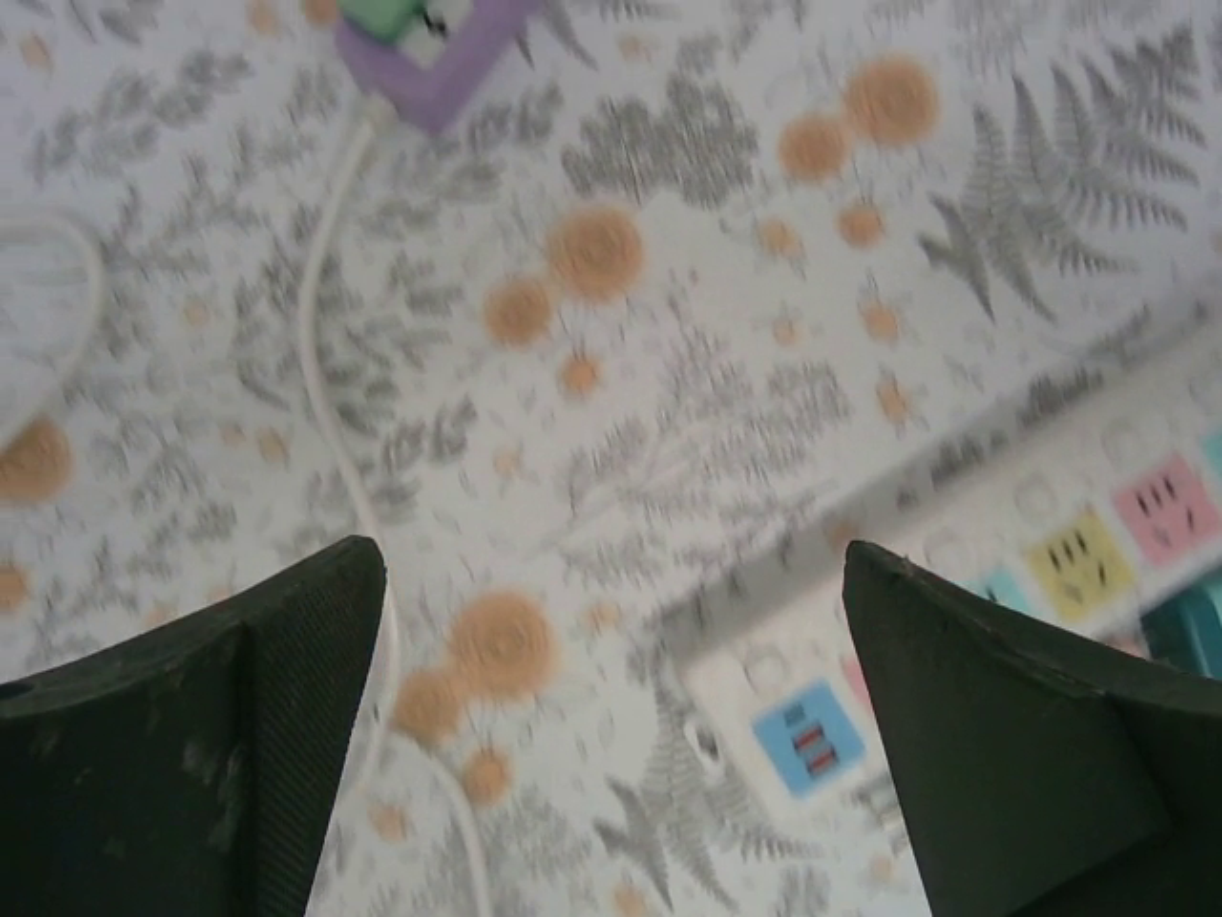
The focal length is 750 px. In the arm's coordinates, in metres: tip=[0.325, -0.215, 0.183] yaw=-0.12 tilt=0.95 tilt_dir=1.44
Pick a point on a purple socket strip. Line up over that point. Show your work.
Purple socket strip: pixel (426, 96)
Spot straight below the gripper: (608, 534)
Gap right in the image ≈ -0.074 m
Gap up in the image ≈ 0.178 m
Image right, in the arm's axes = (cos(yaw), sin(yaw)) = (cos(-0.12), sin(-0.12)) = (0.993, -0.120)
Image up, in the arm's axes = (-sin(yaw), cos(yaw)) = (0.120, 0.993)
Move = gap right × image right + gap up × image up = -0.074 × (0.993, -0.120) + 0.178 × (0.120, 0.993) = (-0.052, 0.186) m
Goal = tip + move = (0.325, -0.215) + (-0.052, 0.186) = (0.273, -0.029) m
Length of the move = √((-0.052)² + 0.186²) = 0.193 m
Lined up before the move (within 0.02 m)? 0.193 ≥ 0.02, so no
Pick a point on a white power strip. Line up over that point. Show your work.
White power strip: pixel (1089, 524)
Spot straight below the gripper: (608, 534)
Gap right in the image ≈ 0.190 m
Gap up in the image ≈ 0.005 m
Image right, in the arm's axes = (cos(yaw), sin(yaw)) = (cos(-0.12), sin(-0.12)) = (0.993, -0.120)
Image up, in the arm's axes = (-sin(yaw), cos(yaw)) = (0.120, 0.993)
Move = gap right × image right + gap up × image up = 0.190 × (0.993, -0.120) + 0.005 × (0.120, 0.993) = (0.189, -0.018) m
Goal = tip + move = (0.325, -0.215) + (0.189, -0.018) = (0.514, -0.233) m
Length of the move = √(0.189² + (-0.018)²) = 0.190 m
Lined up before the move (within 0.02 m)? 0.190 ≥ 0.02, so no
